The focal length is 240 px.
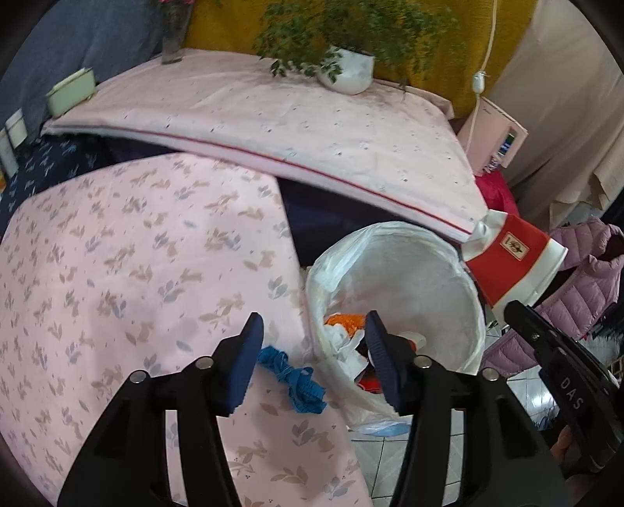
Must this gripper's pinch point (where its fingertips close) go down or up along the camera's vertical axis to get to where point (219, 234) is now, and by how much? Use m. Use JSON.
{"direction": "up", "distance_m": 0.057}

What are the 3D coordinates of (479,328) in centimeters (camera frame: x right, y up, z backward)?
(22.7, -10.2, -25.8)

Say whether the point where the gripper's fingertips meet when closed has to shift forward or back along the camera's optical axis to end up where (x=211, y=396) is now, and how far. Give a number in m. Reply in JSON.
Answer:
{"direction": "back", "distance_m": 0.067}

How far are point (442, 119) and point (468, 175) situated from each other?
32.9 cm

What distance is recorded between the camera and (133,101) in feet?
1.295

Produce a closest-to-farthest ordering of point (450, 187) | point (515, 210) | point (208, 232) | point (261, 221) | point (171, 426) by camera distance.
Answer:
1. point (171, 426)
2. point (208, 232)
3. point (261, 221)
4. point (450, 187)
5. point (515, 210)

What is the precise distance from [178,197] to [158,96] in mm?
395

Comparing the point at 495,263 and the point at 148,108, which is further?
the point at 148,108

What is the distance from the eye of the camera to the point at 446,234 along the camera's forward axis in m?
0.355

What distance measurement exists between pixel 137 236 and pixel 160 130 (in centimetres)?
22.3

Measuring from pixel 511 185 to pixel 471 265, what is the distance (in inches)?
42.80

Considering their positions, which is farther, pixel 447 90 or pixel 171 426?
pixel 447 90

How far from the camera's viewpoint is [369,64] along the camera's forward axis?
0.494 m

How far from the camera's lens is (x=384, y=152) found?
1.353 feet

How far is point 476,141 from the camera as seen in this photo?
54.0 centimetres

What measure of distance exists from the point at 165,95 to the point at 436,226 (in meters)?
0.681

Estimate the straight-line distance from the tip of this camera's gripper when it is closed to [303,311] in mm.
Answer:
121

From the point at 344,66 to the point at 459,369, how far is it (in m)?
0.692

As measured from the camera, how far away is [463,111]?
2.062ft

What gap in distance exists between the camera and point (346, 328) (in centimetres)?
41.9

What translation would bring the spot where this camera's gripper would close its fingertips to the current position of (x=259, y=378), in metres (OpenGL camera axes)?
(-0.051, -0.084, -0.072)

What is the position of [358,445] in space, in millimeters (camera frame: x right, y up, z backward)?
(183, -780, -726)

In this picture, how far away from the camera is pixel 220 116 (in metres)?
0.368

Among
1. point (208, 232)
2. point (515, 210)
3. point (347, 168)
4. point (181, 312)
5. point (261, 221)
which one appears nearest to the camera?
point (181, 312)

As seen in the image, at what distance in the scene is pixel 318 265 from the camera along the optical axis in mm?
265

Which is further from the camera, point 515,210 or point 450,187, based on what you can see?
point 515,210

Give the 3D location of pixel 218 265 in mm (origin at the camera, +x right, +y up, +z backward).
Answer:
(-107, -14, -259)
